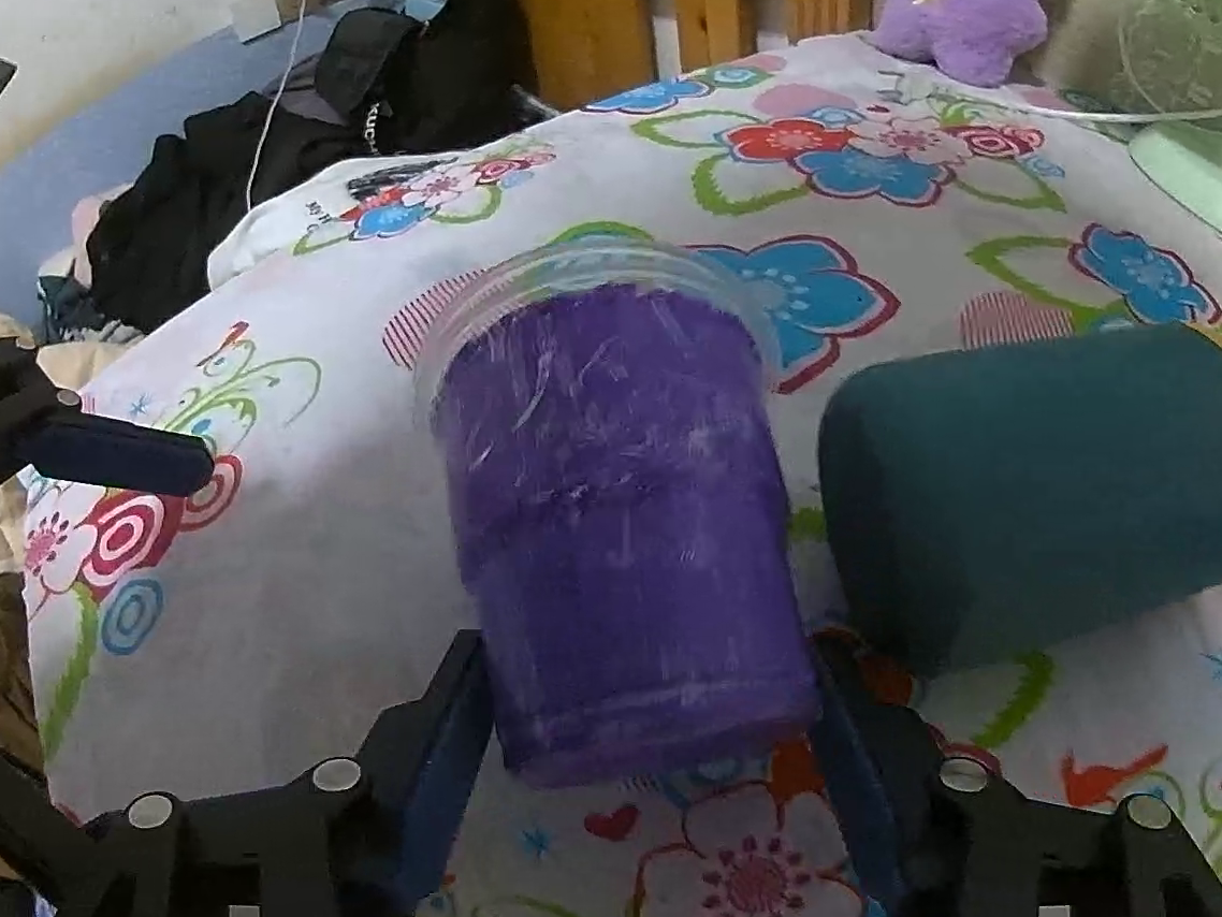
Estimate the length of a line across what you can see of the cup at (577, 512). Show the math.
Actual span ≈ 5.5 cm
Endpoints: (453, 530), (783, 483)
Apparent span = √((783 - 453)² + (530 - 483)²) = 333 px
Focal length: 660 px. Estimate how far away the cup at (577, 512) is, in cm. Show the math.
Depth = focal length × actual span / apparent span = 660 × 5.5 / 333 = 10.9 cm
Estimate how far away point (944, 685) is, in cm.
12.8
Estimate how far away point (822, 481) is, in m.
0.141
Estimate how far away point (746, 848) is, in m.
0.112
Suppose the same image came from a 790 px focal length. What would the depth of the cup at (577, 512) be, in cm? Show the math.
Depth = focal length × actual span / apparent span = 790 × 5.5 / 333 = 13.0 cm
